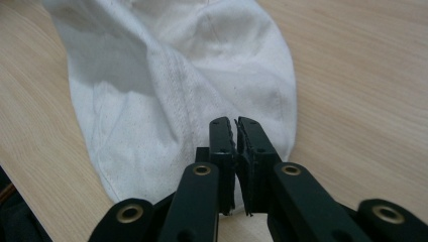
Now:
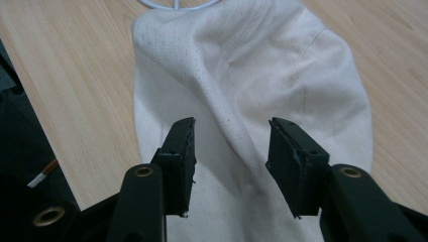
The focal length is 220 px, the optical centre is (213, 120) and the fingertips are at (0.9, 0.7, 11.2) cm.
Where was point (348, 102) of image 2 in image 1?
[253, 21]
